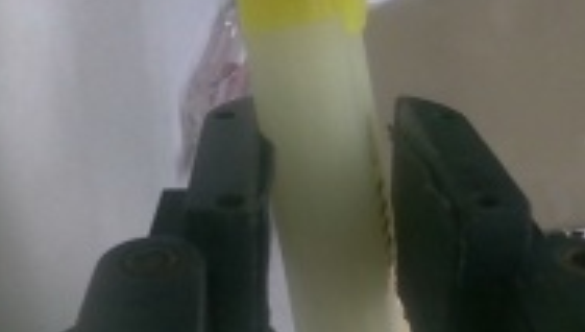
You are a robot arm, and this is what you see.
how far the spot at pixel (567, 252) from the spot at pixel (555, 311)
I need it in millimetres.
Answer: Roughly 10 mm.
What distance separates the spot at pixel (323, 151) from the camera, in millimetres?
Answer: I'd estimate 87 mm.
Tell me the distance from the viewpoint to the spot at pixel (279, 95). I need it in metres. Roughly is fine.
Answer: 0.09 m.
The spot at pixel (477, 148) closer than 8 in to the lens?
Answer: yep
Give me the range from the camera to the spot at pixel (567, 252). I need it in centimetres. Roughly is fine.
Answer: The camera is 7 cm from the spot at pixel (567, 252).
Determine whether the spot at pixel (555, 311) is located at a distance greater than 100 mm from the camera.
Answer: nope
